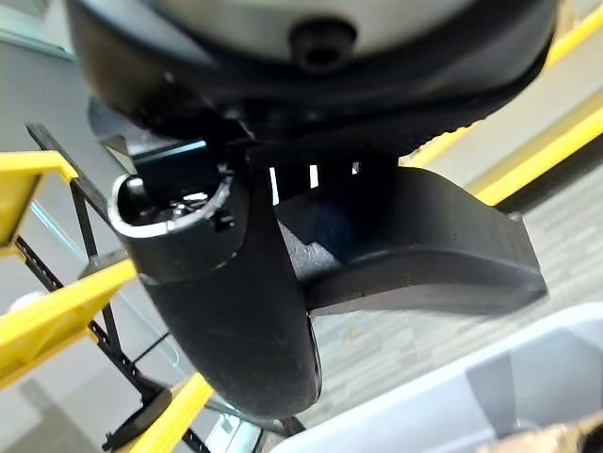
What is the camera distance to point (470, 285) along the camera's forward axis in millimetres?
101

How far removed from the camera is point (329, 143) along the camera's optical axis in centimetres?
6.8

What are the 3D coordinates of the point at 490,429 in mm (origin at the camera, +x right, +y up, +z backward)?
(209, -213, -311)

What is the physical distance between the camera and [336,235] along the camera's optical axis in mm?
93

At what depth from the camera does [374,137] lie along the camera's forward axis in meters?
0.07

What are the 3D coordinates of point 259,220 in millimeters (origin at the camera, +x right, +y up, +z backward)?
(-10, 4, -69)

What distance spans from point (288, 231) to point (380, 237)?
0.03 metres

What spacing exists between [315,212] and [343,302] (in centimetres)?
3.2

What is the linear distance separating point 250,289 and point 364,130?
0.04 meters

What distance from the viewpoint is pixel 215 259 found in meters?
0.06

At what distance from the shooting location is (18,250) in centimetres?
95.3

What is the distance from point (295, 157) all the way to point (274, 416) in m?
0.08

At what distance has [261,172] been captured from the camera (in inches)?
2.82

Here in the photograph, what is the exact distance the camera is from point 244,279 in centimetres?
6.7

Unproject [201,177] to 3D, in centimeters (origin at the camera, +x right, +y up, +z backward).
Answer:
(-2.2, 1.3, -6.3)

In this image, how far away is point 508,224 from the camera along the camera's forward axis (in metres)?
0.12

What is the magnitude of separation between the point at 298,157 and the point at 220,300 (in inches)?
1.62

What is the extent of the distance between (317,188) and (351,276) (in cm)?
3.9

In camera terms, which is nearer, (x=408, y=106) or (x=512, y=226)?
(x=408, y=106)

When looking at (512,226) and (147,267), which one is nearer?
(147,267)
